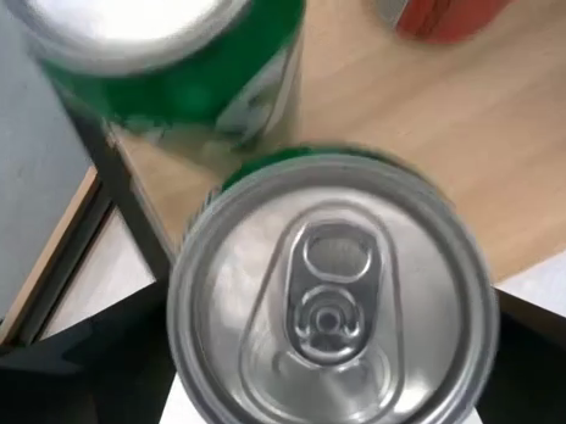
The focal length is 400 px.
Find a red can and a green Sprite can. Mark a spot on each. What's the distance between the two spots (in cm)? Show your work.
Red can: at (440, 22), depth ≈ 15.7 cm
Green Sprite can: at (332, 311), depth ≈ 8.1 cm
Difference across the image ≈ 11.4 cm
Depth difference = 15.7 - 8.1 = 7.6 cm
Total distance = √(difference across the image² + depth difference²) = √(11.4² + 7.6²) = 13.7 cm
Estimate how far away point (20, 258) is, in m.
1.226
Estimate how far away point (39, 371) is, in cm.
5.6
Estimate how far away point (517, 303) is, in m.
0.082
